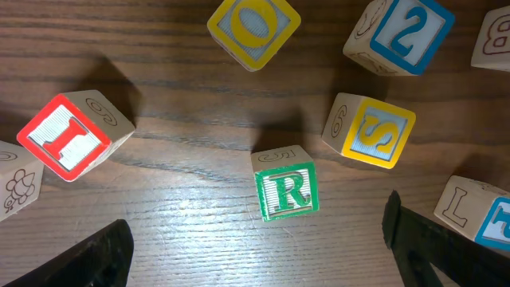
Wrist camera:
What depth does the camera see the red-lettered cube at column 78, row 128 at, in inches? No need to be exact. around 4 in
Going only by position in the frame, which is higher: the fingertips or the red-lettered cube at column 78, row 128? the red-lettered cube at column 78, row 128
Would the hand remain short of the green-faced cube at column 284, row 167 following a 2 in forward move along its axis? no
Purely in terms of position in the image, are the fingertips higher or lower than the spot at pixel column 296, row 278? higher
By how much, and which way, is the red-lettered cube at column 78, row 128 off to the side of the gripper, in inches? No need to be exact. 3 in to the left
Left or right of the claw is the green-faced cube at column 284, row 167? right
